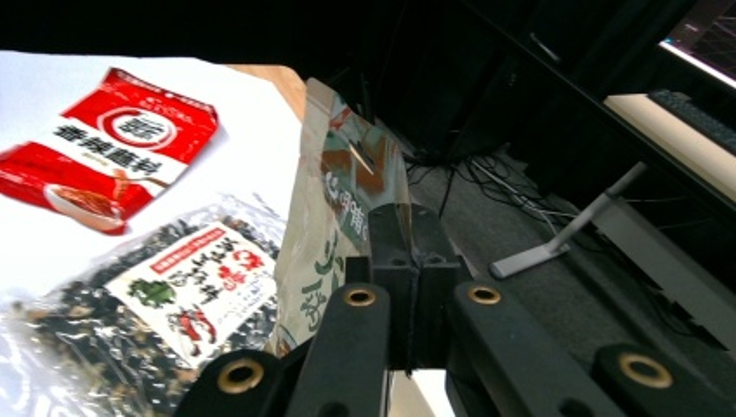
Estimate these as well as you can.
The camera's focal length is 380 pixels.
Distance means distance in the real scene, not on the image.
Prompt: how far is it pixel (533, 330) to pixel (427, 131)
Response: 1.73 metres

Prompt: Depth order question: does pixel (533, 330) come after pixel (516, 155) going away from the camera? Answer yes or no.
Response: No

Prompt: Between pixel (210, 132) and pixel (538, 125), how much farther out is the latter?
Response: 1.54 metres

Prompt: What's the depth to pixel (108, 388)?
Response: 0.26 metres

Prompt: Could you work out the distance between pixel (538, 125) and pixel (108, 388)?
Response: 2.14 metres

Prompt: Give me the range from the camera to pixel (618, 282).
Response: 1.74 metres

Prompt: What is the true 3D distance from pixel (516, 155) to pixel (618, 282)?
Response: 0.84 metres

